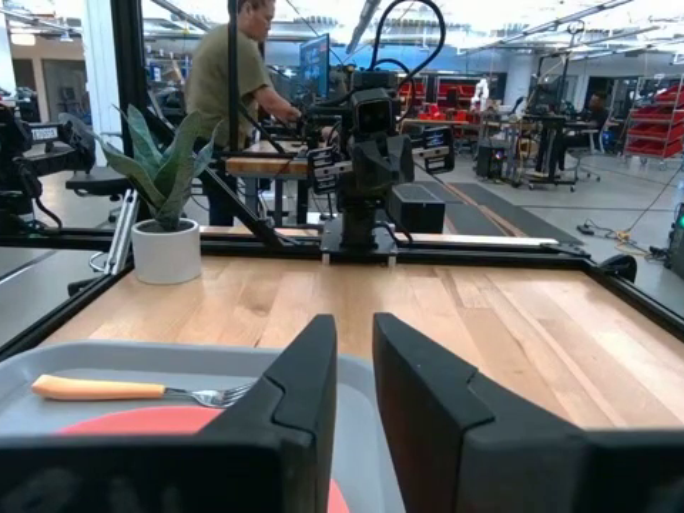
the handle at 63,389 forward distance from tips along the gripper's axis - 231 millimetres
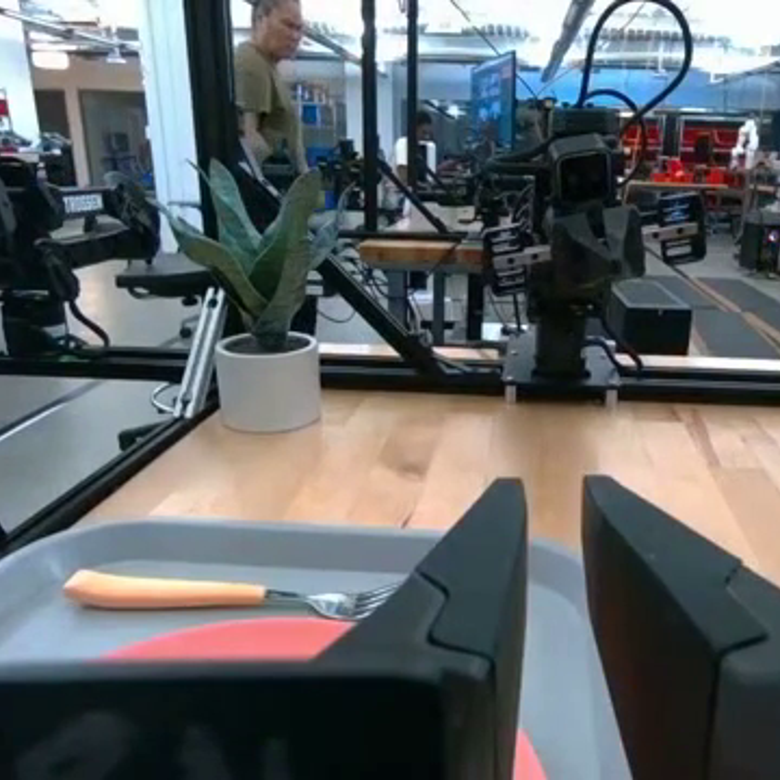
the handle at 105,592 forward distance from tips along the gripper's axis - 231 millimetres
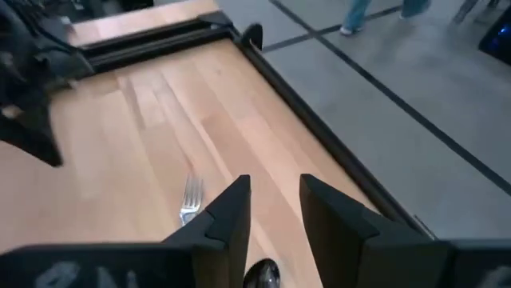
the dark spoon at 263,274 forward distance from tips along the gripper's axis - 115 millimetres
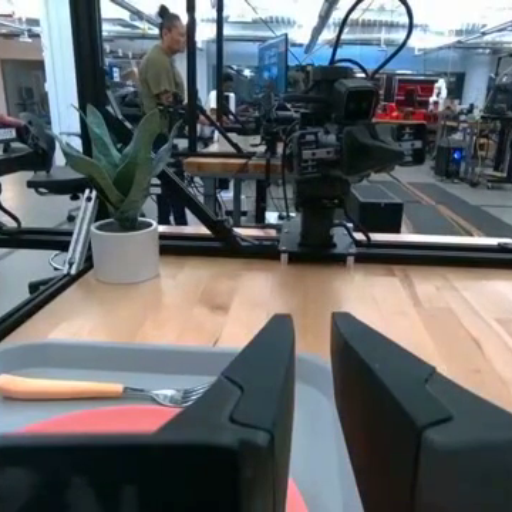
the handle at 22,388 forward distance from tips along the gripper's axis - 232 millimetres
